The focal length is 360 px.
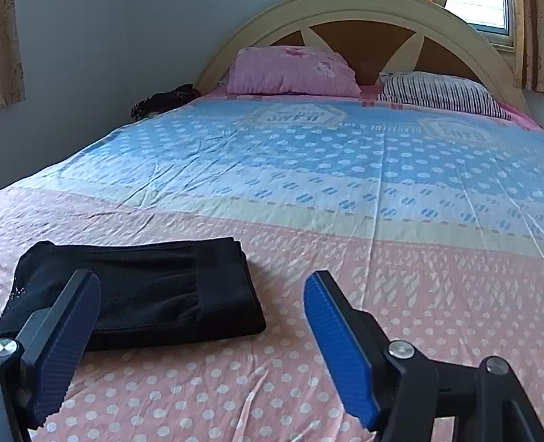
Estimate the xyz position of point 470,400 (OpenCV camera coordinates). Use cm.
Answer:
(4.9, 4.3, 6.9)

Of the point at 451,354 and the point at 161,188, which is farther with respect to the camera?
the point at 161,188

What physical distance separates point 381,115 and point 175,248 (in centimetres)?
102.2

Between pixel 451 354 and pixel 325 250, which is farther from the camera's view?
pixel 325 250

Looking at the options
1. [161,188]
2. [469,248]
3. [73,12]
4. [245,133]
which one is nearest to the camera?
[469,248]

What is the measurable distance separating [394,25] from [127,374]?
1.905 metres

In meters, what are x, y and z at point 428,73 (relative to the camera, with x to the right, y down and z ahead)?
(0.785, -0.671, 1.530)

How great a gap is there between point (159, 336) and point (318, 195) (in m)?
0.406

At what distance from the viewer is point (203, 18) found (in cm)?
187.2

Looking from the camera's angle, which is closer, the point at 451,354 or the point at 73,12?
the point at 451,354

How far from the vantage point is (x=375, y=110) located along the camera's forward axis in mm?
1292

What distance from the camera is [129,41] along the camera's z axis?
200.7cm

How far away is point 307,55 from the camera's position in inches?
58.99

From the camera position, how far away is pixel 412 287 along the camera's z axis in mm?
422

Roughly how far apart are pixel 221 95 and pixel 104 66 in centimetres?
85.5

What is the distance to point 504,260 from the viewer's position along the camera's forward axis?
46.0cm

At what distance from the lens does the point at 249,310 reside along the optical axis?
0.349 meters

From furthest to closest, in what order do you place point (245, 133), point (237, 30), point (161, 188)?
point (237, 30) → point (245, 133) → point (161, 188)

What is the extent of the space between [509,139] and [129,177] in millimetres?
1177

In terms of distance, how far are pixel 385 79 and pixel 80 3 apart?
171.8 centimetres

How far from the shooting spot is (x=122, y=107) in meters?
2.060

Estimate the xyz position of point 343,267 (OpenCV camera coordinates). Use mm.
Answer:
(94, 62, 465)

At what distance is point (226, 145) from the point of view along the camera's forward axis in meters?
0.930
